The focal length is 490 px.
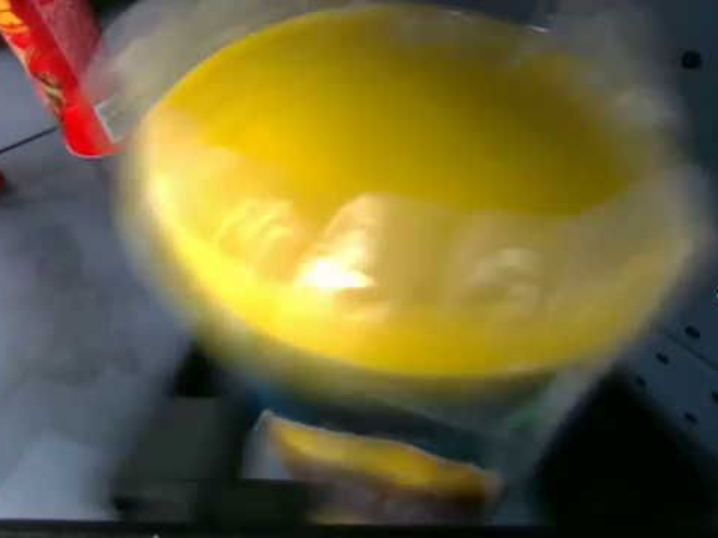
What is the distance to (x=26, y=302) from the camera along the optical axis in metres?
0.295

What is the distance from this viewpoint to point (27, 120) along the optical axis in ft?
1.412

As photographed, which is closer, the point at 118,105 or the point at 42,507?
the point at 42,507

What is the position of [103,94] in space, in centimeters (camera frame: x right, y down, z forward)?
(-19.6, -13.4, 36.6)

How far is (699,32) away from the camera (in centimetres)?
15.3

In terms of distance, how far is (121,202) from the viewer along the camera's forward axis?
35.4 centimetres

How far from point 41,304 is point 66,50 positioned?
178mm

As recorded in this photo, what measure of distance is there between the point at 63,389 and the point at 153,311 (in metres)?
0.063

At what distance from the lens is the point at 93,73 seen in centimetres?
35.3

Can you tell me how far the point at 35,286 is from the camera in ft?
0.998

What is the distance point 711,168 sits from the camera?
0.169 meters

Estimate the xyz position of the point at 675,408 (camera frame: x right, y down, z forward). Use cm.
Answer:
(14.4, 6.4, 22.6)

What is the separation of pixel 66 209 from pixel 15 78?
0.802ft

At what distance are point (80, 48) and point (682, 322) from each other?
398 millimetres

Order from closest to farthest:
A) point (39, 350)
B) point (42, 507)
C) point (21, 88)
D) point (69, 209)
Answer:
point (42, 507) → point (39, 350) → point (69, 209) → point (21, 88)

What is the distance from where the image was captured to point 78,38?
33.2cm

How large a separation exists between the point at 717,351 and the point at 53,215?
15.83 inches

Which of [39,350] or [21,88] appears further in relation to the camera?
[21,88]

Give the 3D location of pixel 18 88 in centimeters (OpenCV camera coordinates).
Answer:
(-33.8, -17.9, 46.8)

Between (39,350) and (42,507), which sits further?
(39,350)

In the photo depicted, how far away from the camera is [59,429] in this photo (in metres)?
0.242

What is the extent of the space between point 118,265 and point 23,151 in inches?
7.11

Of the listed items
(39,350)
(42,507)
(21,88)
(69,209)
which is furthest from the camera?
(21,88)
